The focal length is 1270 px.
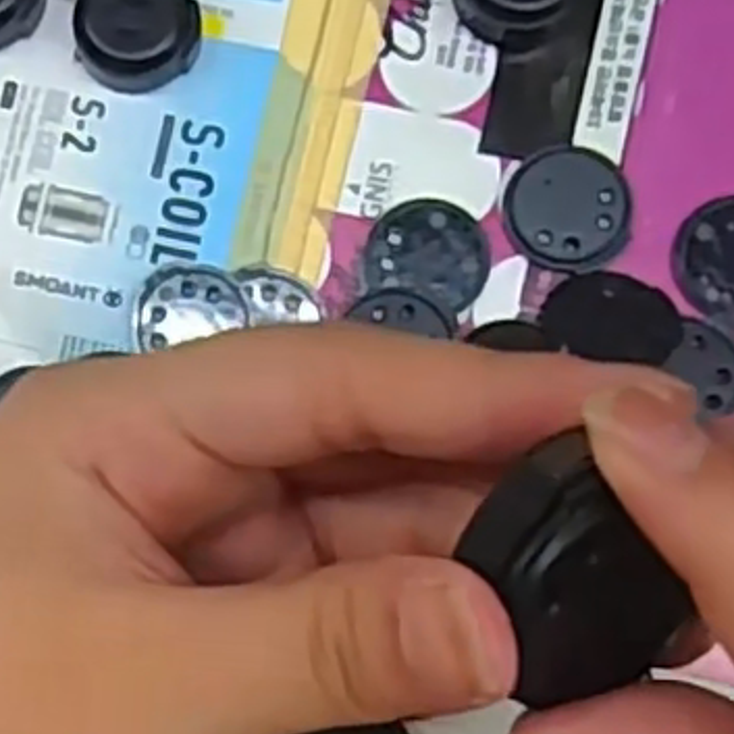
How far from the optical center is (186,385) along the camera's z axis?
15.3 centimetres

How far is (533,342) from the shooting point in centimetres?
31.0

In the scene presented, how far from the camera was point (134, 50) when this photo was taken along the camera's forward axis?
0.308 metres

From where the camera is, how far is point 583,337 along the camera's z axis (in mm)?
310

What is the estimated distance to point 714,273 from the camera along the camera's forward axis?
0.316 metres

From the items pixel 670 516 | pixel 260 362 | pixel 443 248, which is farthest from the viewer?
pixel 443 248

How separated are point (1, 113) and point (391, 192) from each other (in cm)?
10.0

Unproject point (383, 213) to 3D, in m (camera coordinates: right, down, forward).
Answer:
(0.003, -0.037, 0.316)

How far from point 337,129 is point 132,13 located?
0.058 meters

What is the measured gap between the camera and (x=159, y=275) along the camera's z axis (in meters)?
0.305

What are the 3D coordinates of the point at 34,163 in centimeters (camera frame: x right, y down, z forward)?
(-8.3, -5.1, 31.2)

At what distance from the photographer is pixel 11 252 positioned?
30.9cm

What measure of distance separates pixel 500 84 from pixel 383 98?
2.8 centimetres

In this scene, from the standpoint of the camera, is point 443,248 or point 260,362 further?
point 443,248

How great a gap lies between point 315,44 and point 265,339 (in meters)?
0.186

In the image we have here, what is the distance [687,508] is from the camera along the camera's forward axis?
0.129 meters

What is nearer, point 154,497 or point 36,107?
point 154,497

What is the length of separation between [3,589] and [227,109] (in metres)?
0.197

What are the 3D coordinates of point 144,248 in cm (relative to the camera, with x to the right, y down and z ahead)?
(-5.5, -2.9, 31.1)

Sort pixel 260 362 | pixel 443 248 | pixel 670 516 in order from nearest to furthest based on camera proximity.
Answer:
pixel 670 516 < pixel 260 362 < pixel 443 248

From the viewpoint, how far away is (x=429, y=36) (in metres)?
0.323

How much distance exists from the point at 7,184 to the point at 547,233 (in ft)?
0.435

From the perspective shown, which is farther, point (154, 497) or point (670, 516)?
point (154, 497)
